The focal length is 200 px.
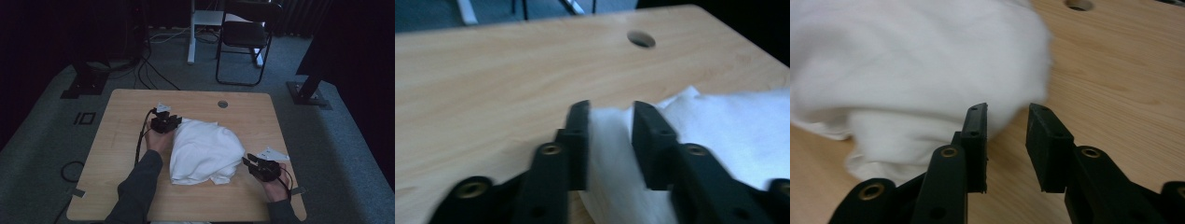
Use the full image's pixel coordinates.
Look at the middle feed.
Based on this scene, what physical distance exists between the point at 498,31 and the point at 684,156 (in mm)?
295

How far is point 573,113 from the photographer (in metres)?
0.098

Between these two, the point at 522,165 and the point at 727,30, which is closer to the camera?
the point at 522,165

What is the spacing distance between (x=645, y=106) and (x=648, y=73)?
0.191m

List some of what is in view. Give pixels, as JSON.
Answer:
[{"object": "cloth", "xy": [731, 121]}]

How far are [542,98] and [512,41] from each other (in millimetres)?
109

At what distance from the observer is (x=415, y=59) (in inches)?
8.77

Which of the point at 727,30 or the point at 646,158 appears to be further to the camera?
the point at 727,30

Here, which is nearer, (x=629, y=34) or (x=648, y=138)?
(x=648, y=138)

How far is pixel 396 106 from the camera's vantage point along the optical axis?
0.184m

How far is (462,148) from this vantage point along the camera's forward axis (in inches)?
6.77

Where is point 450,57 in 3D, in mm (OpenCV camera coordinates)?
(-165, -64, 233)

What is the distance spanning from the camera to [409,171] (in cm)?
15.4

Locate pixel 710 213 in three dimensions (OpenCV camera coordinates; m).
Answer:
(0.029, 0.025, 0.050)

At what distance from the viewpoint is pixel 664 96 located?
260 mm

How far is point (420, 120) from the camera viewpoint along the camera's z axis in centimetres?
18.1

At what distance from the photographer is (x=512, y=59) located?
0.822 ft

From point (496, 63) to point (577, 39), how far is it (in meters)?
0.122
